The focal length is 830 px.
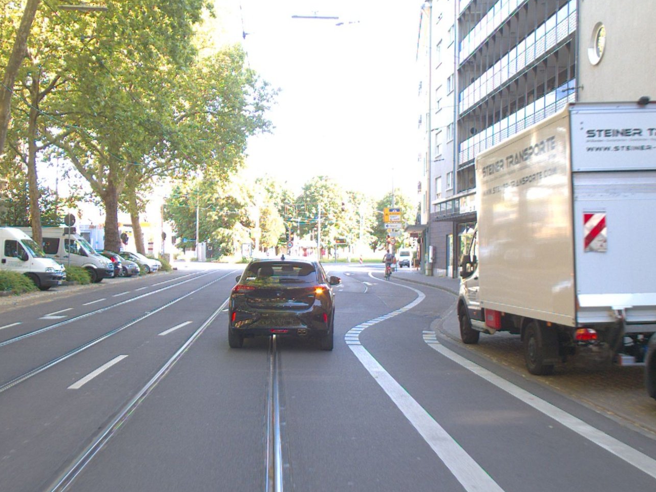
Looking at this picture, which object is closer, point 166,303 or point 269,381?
point 269,381

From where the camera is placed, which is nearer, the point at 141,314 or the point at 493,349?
the point at 493,349

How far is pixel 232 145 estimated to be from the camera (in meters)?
60.6

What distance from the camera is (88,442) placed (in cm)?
668

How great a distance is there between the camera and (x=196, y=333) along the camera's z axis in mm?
15658

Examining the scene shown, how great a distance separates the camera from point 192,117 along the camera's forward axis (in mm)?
51814

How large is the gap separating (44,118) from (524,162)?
3749 cm

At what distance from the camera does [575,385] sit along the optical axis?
10047 millimetres

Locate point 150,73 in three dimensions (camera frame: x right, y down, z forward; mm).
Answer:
(-8851, -8191, 40958)

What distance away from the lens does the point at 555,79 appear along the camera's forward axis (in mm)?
37066

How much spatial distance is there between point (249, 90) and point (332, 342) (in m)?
50.6

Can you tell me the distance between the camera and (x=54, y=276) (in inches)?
1256

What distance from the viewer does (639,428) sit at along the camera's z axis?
767cm

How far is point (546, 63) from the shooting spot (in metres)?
33.0

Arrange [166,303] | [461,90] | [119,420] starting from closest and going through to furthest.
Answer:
1. [119,420]
2. [166,303]
3. [461,90]

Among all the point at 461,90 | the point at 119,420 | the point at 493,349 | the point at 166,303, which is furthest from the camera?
the point at 461,90

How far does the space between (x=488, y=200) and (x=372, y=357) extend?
299 cm

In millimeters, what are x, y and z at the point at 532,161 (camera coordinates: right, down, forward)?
(2661, -1056, 10889)

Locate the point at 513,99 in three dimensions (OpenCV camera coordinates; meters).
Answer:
(9.54, -7.22, 43.11)

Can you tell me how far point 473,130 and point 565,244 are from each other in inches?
1390

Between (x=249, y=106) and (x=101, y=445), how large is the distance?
173ft

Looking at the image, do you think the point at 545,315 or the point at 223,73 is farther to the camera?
the point at 223,73

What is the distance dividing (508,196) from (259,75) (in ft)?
160
